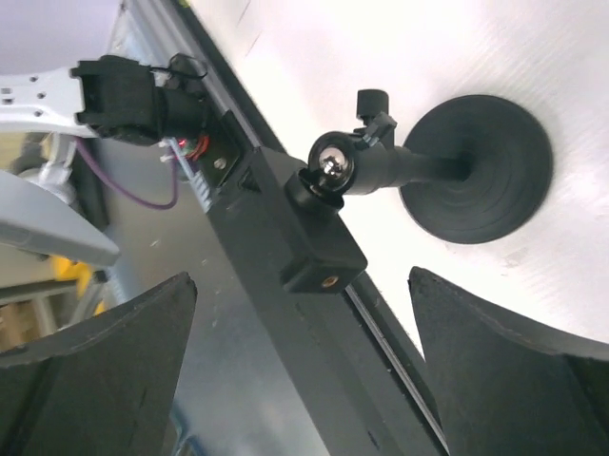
Please say if the disc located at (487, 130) is on the left or right of the tool. Reply in plain English.

Should be right.

How far must the end effector move forward until its tips are level with the disc? In m, please. Reply in plain English.

0.145 meters ahead.

